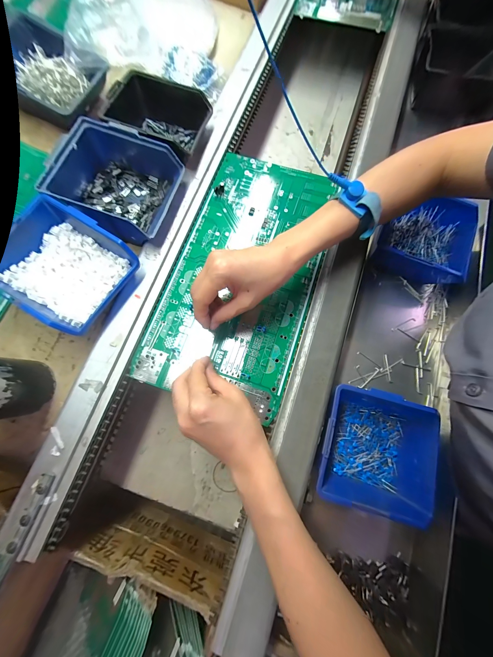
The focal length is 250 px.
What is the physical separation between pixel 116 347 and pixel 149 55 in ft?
1.51

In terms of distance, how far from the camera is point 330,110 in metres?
0.54

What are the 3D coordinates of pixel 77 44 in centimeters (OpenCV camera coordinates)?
(-24.6, -41.4, 35.8)

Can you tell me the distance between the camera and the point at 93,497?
0.42m

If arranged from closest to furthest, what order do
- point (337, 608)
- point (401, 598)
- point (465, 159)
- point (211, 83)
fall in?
point (337, 608)
point (465, 159)
point (401, 598)
point (211, 83)

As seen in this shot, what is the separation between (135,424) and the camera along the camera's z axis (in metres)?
0.39

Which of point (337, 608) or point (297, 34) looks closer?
point (337, 608)

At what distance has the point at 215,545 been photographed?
0.41 metres

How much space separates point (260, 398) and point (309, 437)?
0.07 meters

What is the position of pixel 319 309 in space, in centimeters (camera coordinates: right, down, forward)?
(9.2, -2.4, 30.8)

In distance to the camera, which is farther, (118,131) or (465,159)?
(118,131)

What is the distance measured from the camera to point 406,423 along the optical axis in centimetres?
31.1

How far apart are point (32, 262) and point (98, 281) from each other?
0.269 feet

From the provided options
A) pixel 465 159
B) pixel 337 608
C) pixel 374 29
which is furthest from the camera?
pixel 374 29

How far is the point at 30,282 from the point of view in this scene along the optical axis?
0.30 meters

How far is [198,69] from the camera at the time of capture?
0.40 metres

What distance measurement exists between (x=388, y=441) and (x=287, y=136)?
1.982ft

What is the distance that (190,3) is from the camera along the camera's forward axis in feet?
1.38

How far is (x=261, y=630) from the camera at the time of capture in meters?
0.23

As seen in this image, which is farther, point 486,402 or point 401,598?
point 401,598

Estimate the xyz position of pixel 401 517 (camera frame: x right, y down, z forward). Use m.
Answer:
(0.156, 0.191, 0.247)

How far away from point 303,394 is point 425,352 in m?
0.21

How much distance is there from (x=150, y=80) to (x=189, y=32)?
18.6 cm
